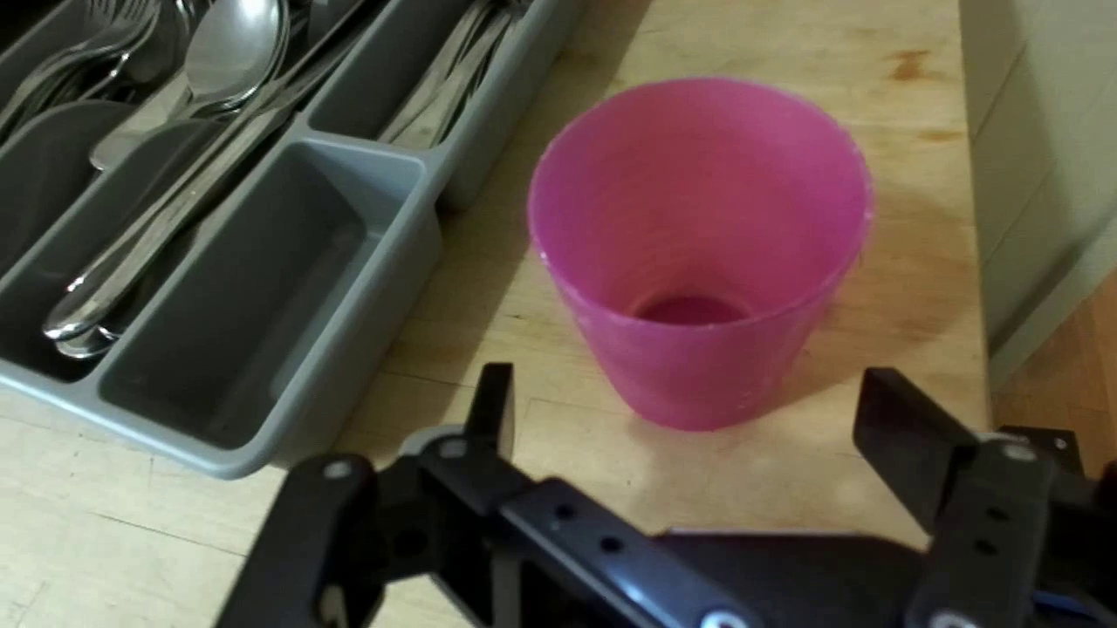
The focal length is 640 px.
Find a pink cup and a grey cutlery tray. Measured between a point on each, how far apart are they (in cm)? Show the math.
Pink cup: pixel (700, 199), depth ≈ 19.4 cm
Grey cutlery tray: pixel (230, 378), depth ≈ 23.4 cm
Offset across the image ≈ 17.3 cm
Depth offset = 23.4 − 19.4 = 4.0 cm
Total distance = √(offset across the image² + depth offset²) = √(17.3² + 4.0²) = 17.8 cm
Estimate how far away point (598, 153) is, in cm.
17.0
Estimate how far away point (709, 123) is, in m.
0.17
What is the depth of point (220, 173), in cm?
24.6
